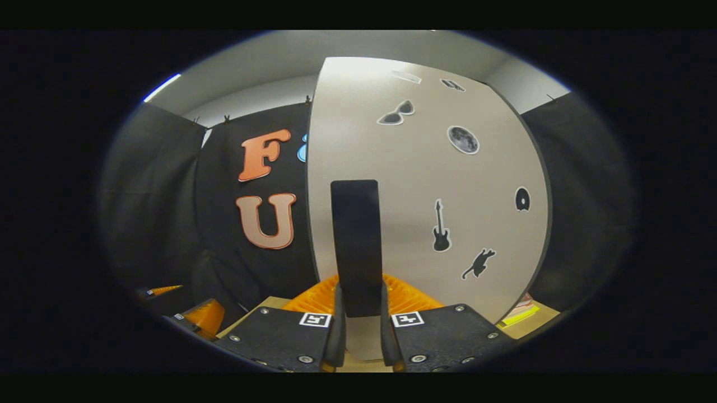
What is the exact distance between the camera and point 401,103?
168 millimetres

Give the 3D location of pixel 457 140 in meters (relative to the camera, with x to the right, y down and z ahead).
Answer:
(0.110, -0.084, 0.167)

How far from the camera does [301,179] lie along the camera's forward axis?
2.108ft

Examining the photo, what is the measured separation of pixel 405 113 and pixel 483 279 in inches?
9.28

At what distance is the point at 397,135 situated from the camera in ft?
0.538

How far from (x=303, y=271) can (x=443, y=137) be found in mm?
663

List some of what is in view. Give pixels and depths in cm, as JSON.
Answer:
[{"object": "door", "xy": [448, 184], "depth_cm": 16.3}]

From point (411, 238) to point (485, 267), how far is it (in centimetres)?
11.2

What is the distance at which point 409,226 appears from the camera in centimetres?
15.8

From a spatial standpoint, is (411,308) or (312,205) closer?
(411,308)

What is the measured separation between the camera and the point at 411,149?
0.164 metres

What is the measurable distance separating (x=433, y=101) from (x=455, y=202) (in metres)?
0.143

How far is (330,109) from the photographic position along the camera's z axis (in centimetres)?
16.2

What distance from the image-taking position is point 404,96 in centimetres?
16.9

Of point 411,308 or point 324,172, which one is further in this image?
point 324,172

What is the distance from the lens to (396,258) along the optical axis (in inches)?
6.06

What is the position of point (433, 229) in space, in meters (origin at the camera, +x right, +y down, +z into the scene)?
(0.070, 0.025, 0.159)

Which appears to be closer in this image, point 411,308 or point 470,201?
point 411,308
